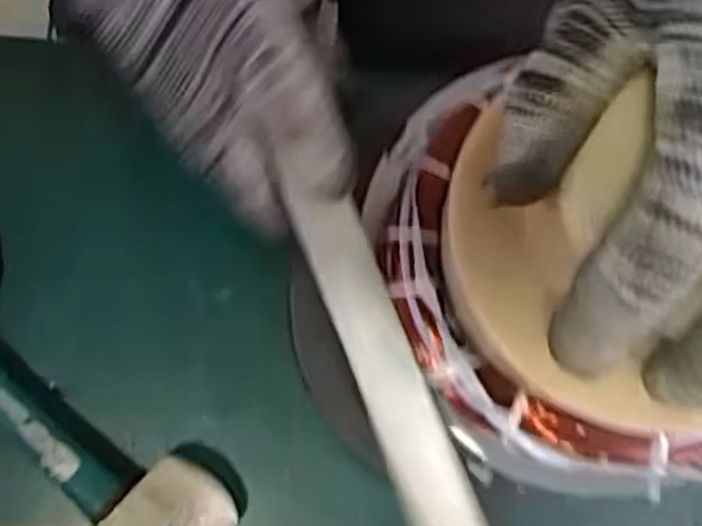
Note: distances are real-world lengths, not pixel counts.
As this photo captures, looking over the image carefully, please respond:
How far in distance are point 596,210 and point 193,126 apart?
0.132m

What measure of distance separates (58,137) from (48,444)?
0.161 meters

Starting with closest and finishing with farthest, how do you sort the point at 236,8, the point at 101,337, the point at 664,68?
1. the point at 664,68
2. the point at 236,8
3. the point at 101,337

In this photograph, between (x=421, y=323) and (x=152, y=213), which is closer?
(x=421, y=323)

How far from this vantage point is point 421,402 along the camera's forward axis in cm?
29.0

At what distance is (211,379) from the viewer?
0.452 m

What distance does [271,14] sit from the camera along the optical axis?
271 mm

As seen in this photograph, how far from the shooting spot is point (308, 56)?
0.902ft

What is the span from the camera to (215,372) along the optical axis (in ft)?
1.487

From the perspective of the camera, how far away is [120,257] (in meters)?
0.451

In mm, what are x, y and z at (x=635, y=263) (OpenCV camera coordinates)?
(62, 0, 200)

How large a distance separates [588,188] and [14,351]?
0.319 m

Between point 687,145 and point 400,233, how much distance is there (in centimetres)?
11.2

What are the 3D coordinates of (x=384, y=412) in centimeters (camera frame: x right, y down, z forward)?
(1.0, 4.8, 29.2)

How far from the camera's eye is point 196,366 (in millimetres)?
452

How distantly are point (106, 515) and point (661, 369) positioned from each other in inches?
10.52

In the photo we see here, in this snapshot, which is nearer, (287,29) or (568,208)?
(568,208)

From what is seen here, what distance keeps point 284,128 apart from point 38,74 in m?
0.239

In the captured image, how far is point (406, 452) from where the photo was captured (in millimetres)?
291

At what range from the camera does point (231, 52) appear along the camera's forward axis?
0.880ft

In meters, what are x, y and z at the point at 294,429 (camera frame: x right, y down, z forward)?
(-0.030, 0.084, 0.456)

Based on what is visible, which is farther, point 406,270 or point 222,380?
point 222,380

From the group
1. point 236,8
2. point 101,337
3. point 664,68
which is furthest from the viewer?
point 101,337
